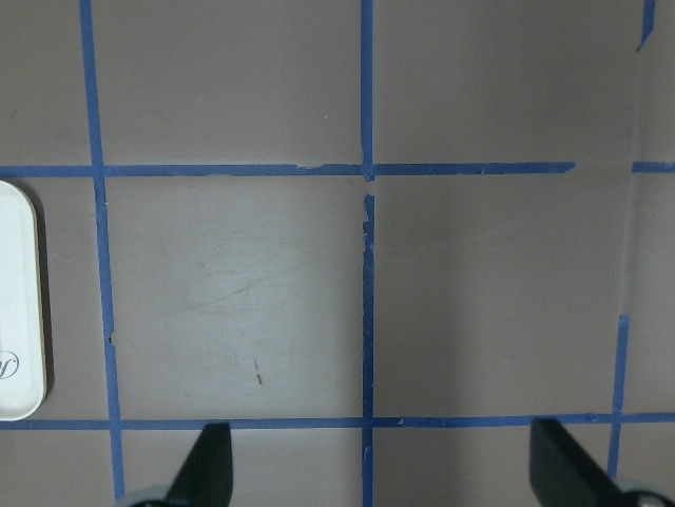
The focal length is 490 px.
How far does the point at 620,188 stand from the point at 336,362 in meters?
0.306

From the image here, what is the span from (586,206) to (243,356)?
348 millimetres

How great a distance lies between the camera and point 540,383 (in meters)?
0.471

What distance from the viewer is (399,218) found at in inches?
17.59

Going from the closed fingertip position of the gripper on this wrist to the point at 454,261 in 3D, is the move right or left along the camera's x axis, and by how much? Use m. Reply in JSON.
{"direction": "right", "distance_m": 0.093}

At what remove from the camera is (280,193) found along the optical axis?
0.443 m

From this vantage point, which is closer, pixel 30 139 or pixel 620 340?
pixel 30 139

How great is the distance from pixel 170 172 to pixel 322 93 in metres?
0.153

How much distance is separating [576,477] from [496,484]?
16.51 inches

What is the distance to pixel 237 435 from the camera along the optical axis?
475 millimetres

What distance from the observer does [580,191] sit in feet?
1.459

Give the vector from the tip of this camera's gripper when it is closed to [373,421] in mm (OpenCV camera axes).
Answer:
(20, 104, 314)

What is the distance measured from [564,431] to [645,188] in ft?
1.288

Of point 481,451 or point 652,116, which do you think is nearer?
point 652,116

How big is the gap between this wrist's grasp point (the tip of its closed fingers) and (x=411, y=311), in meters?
0.304

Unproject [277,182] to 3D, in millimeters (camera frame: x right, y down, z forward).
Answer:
(-56, -66, 441)

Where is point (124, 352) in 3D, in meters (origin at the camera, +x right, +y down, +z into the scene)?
(-0.204, 0.091, 0.462)

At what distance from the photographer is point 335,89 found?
430 millimetres

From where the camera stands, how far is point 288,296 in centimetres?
45.6

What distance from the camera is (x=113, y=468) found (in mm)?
479

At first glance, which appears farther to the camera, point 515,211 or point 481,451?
point 481,451

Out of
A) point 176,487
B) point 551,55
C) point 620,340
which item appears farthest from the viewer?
point 620,340

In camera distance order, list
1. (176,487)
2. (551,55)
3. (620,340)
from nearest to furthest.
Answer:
(176,487) < (551,55) < (620,340)

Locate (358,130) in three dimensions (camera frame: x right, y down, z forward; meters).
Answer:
(0.016, -0.111, 0.435)

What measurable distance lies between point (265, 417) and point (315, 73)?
323 mm

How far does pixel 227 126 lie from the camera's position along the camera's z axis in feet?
1.422

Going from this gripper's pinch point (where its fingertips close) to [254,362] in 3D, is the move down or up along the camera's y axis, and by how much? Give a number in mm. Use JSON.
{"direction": "down", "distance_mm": 45}
